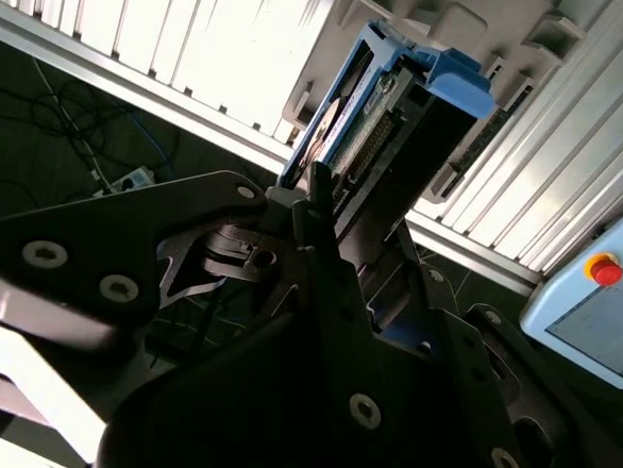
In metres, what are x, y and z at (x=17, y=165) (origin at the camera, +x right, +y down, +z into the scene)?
(-0.985, -0.230, 1.402)

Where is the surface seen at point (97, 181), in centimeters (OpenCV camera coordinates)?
(-73.2, -18.0, 143.4)

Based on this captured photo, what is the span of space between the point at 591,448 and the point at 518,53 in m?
0.41

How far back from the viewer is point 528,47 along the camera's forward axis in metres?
0.38

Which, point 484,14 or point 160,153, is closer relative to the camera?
point 484,14

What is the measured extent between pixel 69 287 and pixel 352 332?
5.0cm

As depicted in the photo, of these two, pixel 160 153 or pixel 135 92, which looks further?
pixel 160 153

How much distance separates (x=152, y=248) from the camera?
0.08 m

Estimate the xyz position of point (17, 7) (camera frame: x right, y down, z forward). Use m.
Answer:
(-0.288, -0.222, 0.412)

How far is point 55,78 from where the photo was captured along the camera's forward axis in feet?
4.17

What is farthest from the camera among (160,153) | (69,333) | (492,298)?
(492,298)

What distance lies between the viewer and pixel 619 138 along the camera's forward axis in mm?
444

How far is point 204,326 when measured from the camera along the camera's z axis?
1.58 m

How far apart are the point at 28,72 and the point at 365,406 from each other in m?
1.56

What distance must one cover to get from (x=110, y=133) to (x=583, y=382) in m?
2.07

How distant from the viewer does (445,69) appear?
11.0 cm

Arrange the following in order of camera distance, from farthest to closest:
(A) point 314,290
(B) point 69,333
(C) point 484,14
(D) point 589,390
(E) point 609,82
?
(D) point 589,390 → (E) point 609,82 → (C) point 484,14 → (A) point 314,290 → (B) point 69,333

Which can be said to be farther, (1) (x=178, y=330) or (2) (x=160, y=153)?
(1) (x=178, y=330)

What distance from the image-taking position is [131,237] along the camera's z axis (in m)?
0.08

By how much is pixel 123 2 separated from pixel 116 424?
45.5 cm

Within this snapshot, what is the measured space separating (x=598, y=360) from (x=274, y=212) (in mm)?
621

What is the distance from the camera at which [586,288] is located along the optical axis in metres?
0.50

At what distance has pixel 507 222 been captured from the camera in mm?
502
